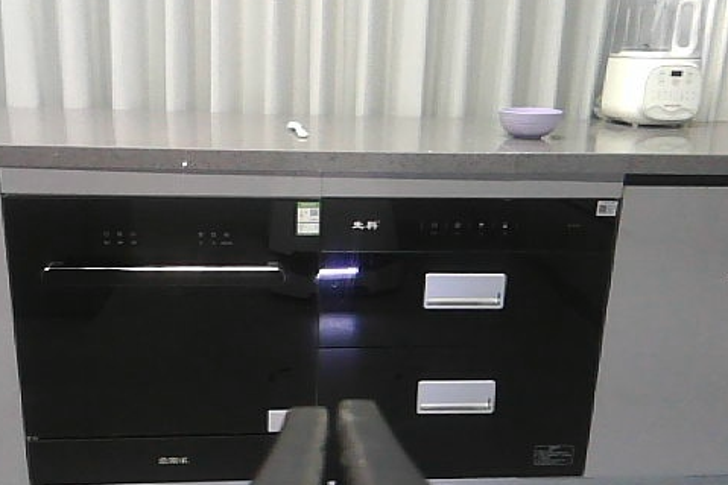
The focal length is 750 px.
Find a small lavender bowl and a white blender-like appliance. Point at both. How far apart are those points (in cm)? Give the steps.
Small lavender bowl: pixel (532, 122), depth ≈ 156.8 cm
White blender-like appliance: pixel (655, 49), depth ≈ 189.2 cm
Offset across the image ≈ 46.1 cm
Depth offset = 189.2 - 156.8 = 32.4 cm
Straight-line distance = sqrt(offset across the image^2 + depth offset^2) = sqrt(46.1^2 + 32.4^2) = 56.3 cm
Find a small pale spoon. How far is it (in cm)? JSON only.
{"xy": [300, 131], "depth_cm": 159.2}
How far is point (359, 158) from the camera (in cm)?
140.5
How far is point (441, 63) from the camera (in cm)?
201.3
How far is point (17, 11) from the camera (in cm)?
189.8
